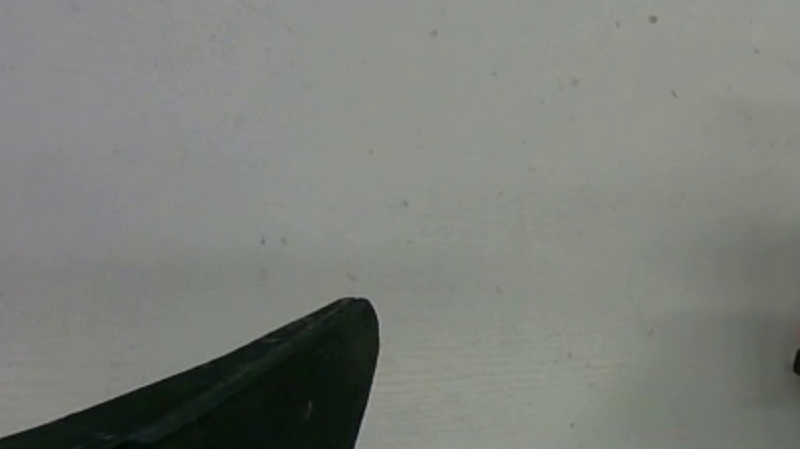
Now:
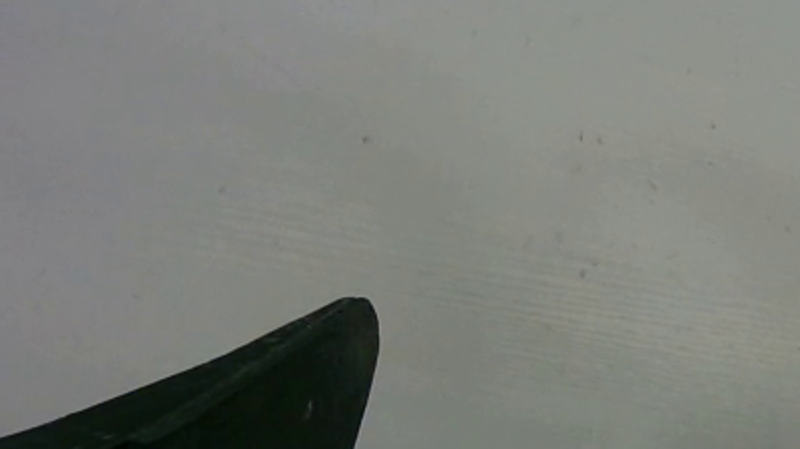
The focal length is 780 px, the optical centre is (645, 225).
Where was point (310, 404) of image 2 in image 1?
on the gripper
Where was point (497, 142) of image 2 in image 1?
[166, 265]
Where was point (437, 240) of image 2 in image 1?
[110, 386]
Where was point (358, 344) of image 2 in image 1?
on the gripper
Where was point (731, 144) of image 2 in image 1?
[427, 218]
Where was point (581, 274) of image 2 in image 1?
hidden
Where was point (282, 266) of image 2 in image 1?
out of view
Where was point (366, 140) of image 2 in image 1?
out of view
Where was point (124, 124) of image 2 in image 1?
out of view
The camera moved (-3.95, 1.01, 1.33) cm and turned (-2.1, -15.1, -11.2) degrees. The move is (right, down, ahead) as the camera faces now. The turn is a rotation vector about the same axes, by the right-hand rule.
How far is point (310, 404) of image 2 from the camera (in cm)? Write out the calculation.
Match in image 1: it moves with the camera, so can't triangulate
Depth ≈ 12.2 cm
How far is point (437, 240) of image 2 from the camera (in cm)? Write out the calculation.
Match in image 1: (110, 386)
Lens distortion: too large to triangulate
Depth ≈ 31.0 cm
